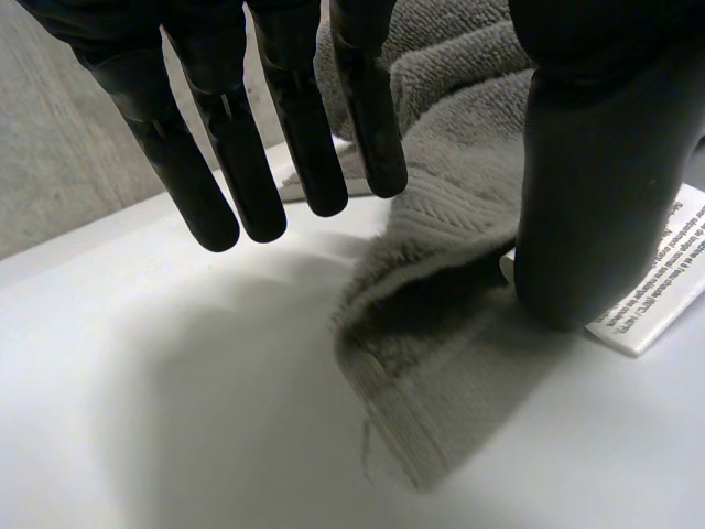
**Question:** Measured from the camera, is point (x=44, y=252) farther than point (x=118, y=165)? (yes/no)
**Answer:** no

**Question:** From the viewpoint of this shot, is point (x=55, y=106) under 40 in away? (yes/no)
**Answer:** yes

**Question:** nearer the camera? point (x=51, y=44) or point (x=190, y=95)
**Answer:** point (x=51, y=44)

